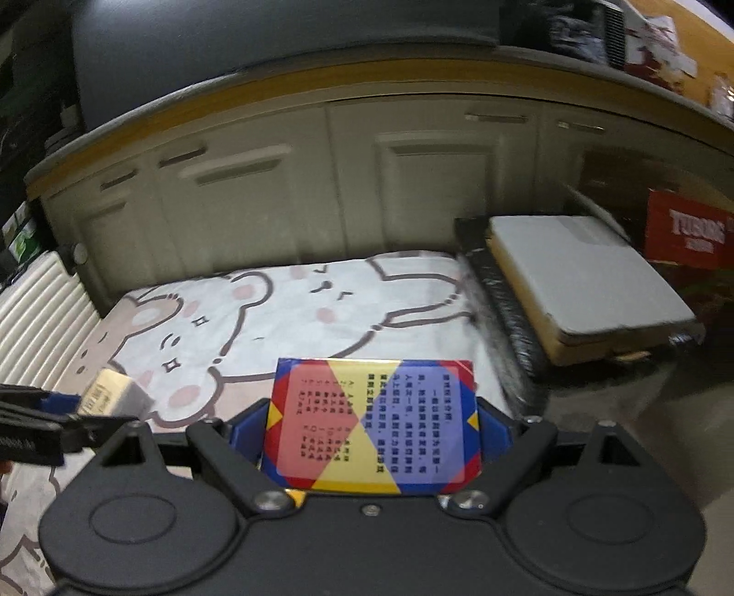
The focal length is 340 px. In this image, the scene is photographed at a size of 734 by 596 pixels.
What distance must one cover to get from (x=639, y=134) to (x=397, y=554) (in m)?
0.728

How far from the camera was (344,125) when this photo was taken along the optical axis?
0.467 meters

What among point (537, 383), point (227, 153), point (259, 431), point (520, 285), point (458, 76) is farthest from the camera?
point (227, 153)

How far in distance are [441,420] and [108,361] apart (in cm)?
60.0

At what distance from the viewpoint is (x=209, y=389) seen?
39.7 centimetres

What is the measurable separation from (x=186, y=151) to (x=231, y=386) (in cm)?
41.1

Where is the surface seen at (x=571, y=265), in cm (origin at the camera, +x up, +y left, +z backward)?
(6.5, -21.9, -33.6)

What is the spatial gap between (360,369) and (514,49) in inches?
20.45

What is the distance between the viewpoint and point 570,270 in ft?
1.079

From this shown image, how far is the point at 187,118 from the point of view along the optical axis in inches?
16.26

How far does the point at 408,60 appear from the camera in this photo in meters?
0.377

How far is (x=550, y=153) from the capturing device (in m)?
0.479

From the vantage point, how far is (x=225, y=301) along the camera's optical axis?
54.7cm

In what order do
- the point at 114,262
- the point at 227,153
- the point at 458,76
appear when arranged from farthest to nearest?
the point at 114,262 → the point at 227,153 → the point at 458,76

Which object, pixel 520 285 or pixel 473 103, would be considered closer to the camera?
pixel 520 285

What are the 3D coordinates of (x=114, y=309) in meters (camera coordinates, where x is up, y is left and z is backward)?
(0.031, 0.572, -0.588)

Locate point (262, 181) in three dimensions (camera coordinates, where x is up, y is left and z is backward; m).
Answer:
(0.240, 0.193, -0.524)

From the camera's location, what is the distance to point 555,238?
38.6cm

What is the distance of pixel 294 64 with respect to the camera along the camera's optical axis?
0.373 m

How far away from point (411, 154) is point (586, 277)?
1.088 ft

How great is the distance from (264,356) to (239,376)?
4.4 cm

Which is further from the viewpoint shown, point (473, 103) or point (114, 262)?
point (114, 262)

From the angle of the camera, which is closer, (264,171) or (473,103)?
(473,103)
